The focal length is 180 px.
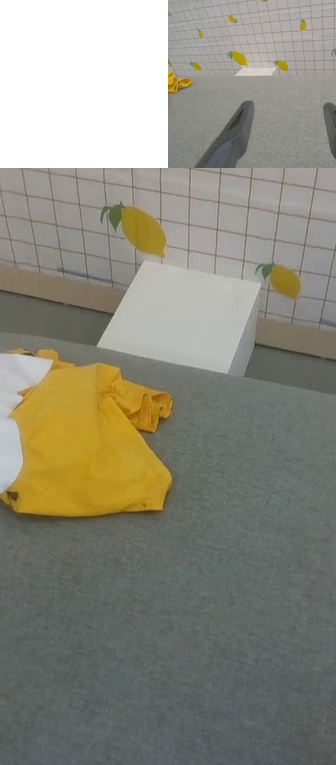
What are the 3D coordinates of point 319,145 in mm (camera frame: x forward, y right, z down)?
(200, 81, 74)

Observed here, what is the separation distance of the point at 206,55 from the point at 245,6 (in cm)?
40.8

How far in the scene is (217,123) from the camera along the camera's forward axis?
290 mm

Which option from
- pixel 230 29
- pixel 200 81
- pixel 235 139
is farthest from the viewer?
pixel 230 29

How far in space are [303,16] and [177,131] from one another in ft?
2.226

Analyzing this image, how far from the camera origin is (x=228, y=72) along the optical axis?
3.583 feet

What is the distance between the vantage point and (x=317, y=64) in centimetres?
83.4

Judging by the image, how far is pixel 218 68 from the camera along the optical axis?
3.758 feet

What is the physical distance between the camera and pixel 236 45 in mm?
994

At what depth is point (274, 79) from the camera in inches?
15.26

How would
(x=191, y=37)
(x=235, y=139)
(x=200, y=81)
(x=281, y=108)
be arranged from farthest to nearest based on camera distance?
1. (x=191, y=37)
2. (x=200, y=81)
3. (x=281, y=108)
4. (x=235, y=139)

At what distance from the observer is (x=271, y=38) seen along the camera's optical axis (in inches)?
34.63

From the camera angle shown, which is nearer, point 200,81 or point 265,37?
point 200,81

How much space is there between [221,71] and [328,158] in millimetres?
1011

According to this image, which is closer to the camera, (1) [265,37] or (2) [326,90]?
(2) [326,90]

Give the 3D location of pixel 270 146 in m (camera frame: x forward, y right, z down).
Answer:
(0.220, 0.024, 0.079)

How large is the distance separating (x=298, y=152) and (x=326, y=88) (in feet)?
0.492

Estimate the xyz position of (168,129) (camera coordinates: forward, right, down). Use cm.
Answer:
(31.2, -13.6, 7.6)

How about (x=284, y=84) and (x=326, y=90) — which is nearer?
(x=326, y=90)

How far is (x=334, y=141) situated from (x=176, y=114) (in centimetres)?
32.2

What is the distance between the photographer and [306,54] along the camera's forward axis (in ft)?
2.738

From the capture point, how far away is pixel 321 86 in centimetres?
31.4

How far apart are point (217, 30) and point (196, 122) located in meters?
0.776
